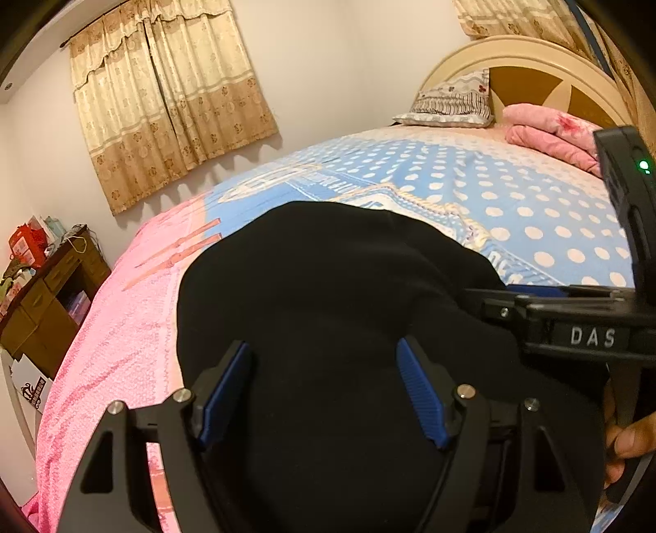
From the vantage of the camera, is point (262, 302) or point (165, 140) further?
point (165, 140)

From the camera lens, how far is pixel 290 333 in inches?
4.74

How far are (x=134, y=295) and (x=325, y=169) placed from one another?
63.6 cm

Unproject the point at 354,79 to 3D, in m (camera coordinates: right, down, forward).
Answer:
(0.298, -1.724, 1.634)

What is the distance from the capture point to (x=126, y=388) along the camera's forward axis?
9.32 inches

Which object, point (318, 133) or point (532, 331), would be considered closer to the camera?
point (532, 331)

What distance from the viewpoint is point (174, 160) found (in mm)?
1476

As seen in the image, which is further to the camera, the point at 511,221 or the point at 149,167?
the point at 149,167

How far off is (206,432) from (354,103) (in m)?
2.347

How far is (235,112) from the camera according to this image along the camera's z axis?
4.870ft

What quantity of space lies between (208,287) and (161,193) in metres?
1.998

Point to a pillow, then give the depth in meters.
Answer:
[451, 102], 0.958 meters

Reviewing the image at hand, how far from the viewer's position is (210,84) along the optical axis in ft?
4.216

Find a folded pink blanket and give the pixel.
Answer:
(548, 138)

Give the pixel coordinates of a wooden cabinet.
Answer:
(44, 282)

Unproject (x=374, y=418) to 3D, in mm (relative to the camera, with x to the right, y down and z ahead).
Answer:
(22, 55, 89)

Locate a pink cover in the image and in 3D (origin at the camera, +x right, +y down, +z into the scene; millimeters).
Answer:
[122, 328], at (-360, 87, 351)

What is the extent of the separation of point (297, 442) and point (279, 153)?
6.805 ft

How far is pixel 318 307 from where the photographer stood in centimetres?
12.8

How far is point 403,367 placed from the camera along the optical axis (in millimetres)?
101

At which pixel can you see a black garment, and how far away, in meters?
(328,287), 0.134 meters

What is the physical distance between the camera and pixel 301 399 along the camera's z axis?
0.098 meters
